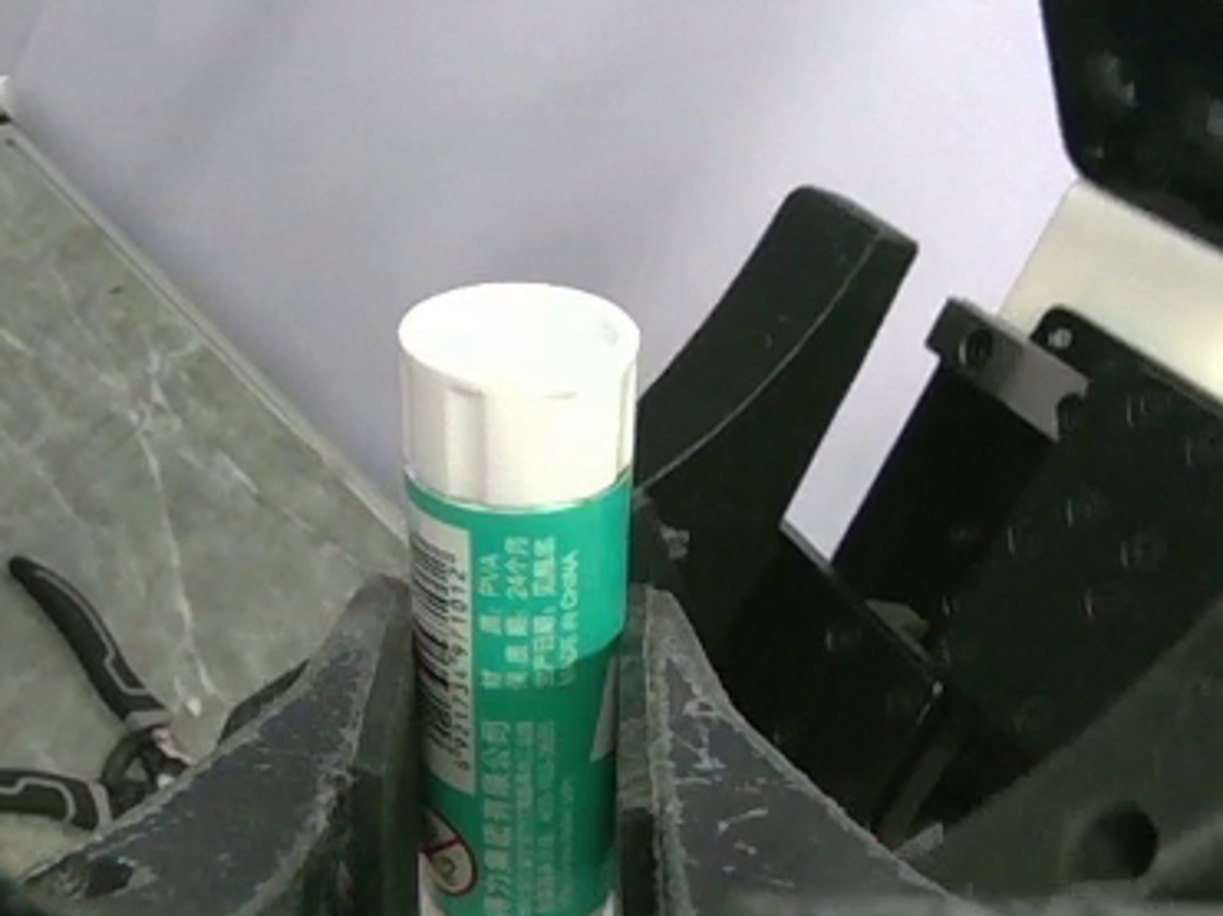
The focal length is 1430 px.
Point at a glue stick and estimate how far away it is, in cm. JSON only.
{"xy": [519, 354], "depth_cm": 11.1}
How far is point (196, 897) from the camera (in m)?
0.072
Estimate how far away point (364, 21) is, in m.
0.801
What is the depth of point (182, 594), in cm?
71.5
